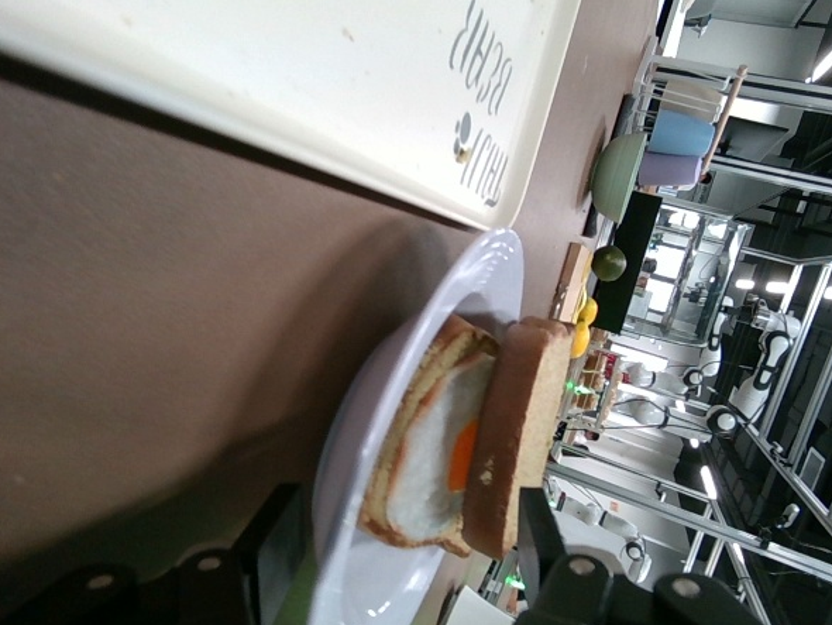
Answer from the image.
### So in this frame, is the gripper off to the right or the left of the bread at <518, 418>?
Left.

### What horizontal direction, left or right, takes the bread at <518, 418> to the plate at <371, 590> in this picture?
Left.

### If the bread at <518, 418> were slid to the plate at <371, 590>, which way would it move in the image, down or up?
Down.

